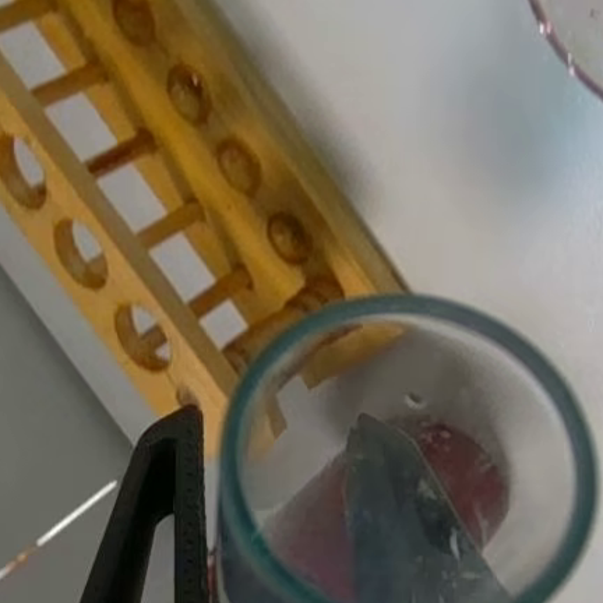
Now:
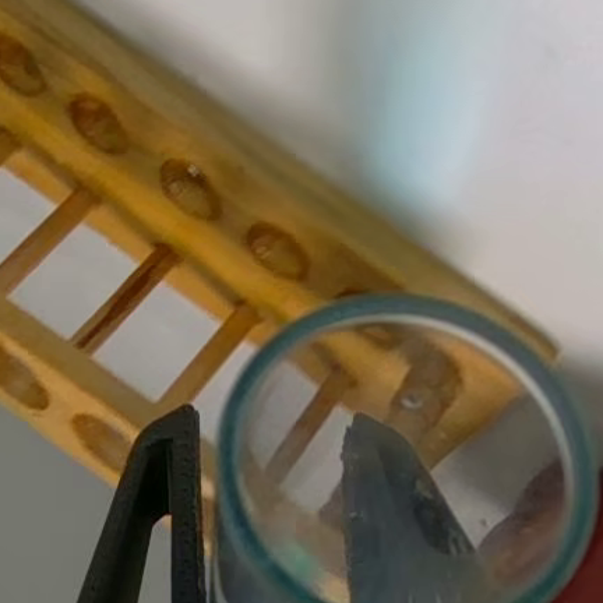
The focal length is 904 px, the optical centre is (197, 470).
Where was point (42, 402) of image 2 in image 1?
[34, 206]
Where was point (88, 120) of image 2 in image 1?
[125, 9]
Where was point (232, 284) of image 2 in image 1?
[191, 182]
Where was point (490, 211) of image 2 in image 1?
[404, 184]
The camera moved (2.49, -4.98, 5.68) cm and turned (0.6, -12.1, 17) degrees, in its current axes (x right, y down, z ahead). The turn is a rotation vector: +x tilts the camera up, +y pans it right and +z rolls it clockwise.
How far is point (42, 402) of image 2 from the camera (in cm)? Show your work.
Same point in image 1: (34, 206)
Lens distortion: small
Corrected for the turn = (34, 206) rotated by (-0.6, 12.1, -17) degrees = (158, 252)
Parallax in y = 252 - 402 = -150 px
Pixels from centre = 252 - 470 = -218 px
Depth = (focal length * move down - pixels from centre * move ahead) / parallax = (904 * (-4.98) - (-218) * 5.68) / (-150) = (-4501.92 - (-1238.24)) / (-150) = -3263.68 / (-150) = 21.8 cm
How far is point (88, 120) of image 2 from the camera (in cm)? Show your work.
Same point in image 1: (125, 9)
Lens distortion: small
Corrected for the turn = (125, 9) rotated by (-0.6, 12.1, -17) degrees = (185, 38)
Parallax in x = 185 - 88 = 97 px
Pixels from centre = 185 - 197 = -12 px
Depth = (focal length * move right - pixels from centre * move ahead) / parallax = (904 * 2.49 - (-12) * 5.68) / 97 = (2250.96 - (-68.16)) / 97 = 2319.12 / 97 = 23.9 cm
